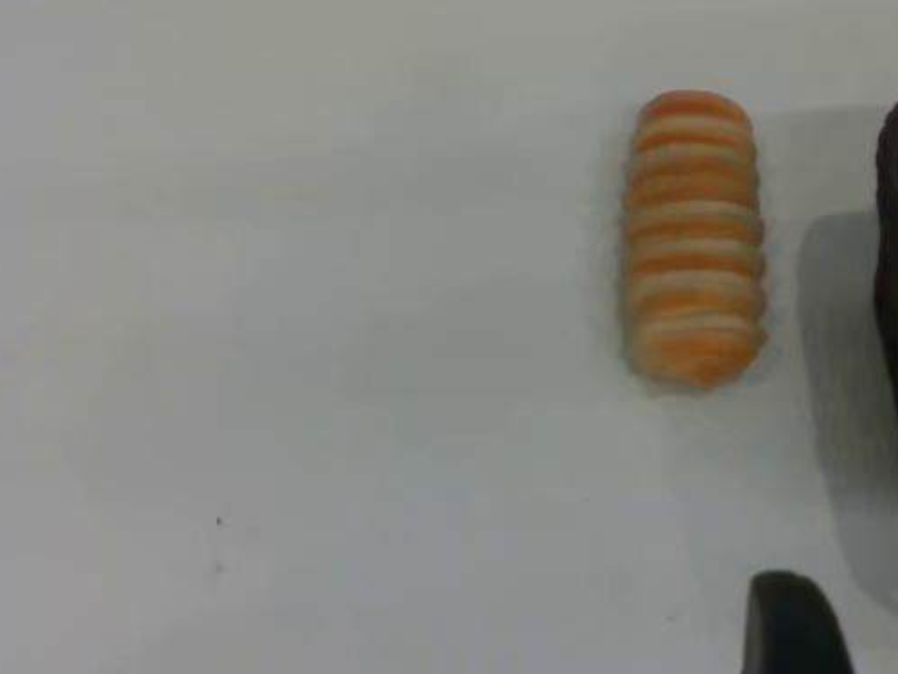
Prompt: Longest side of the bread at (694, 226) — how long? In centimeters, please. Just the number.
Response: 14.1

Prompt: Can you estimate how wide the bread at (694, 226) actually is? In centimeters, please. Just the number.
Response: 6.2

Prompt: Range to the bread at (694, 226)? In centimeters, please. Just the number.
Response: 49.4

